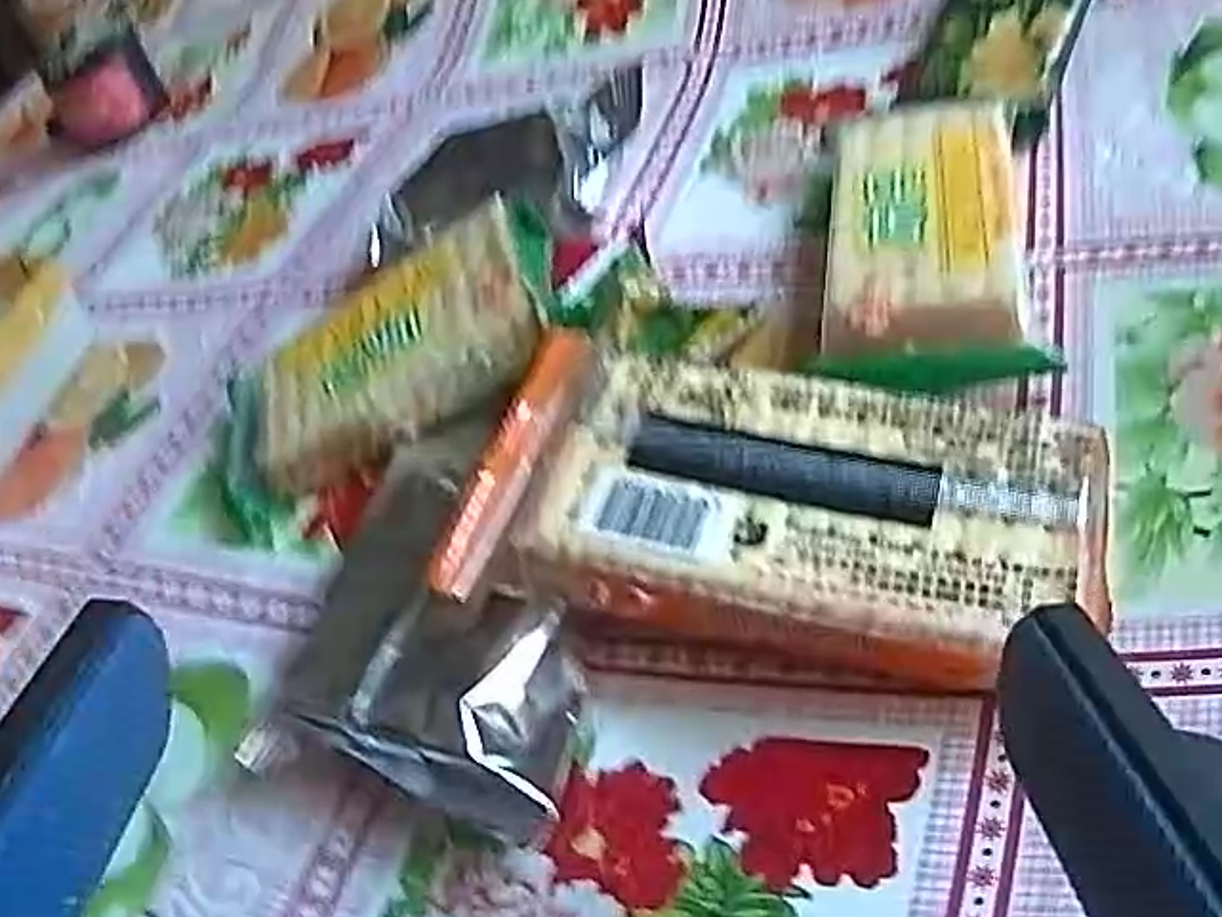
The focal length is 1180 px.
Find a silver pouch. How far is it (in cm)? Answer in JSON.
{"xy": [433, 681], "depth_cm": 21.3}
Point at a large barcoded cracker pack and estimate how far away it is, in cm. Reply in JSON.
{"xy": [834, 519], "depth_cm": 20.6}
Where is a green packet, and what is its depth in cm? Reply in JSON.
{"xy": [1009, 23], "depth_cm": 34.5}
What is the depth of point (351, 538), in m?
0.29
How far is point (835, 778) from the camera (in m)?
0.20
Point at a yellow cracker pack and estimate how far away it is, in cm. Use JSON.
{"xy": [395, 347], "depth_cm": 29.3}
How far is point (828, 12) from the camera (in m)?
0.40
